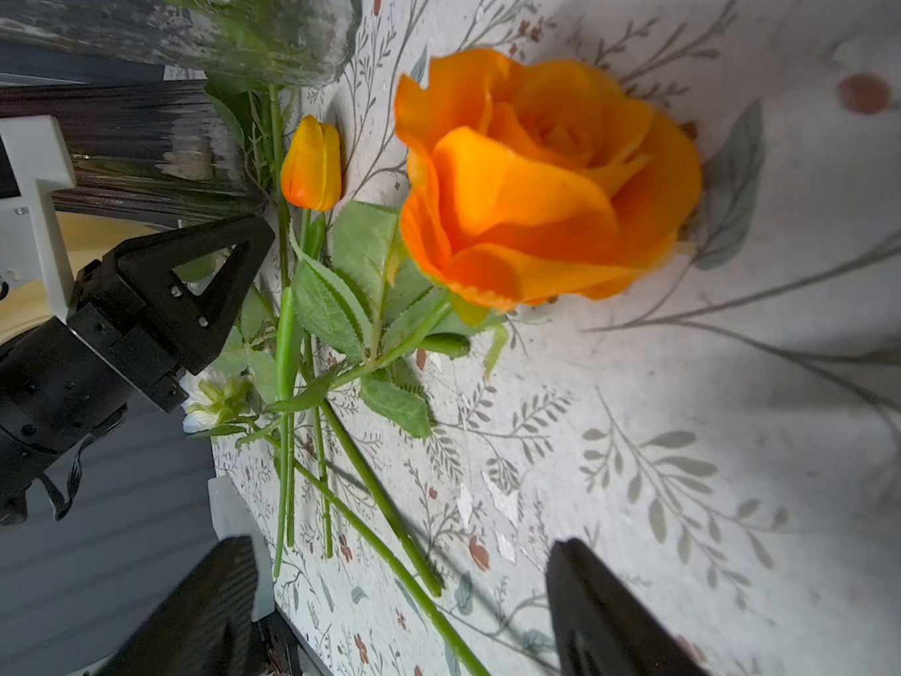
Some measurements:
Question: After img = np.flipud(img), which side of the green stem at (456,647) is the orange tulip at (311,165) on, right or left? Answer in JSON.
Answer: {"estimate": "left"}

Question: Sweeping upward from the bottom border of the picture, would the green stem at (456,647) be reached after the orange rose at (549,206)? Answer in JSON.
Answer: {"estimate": "no"}

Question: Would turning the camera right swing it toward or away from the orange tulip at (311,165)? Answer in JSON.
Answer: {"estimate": "away from"}

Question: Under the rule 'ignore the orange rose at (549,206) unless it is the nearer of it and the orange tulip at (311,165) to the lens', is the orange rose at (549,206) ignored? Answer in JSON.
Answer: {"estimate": "no"}

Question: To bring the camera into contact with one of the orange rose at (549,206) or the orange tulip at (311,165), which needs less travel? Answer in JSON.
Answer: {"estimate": "the orange rose"}

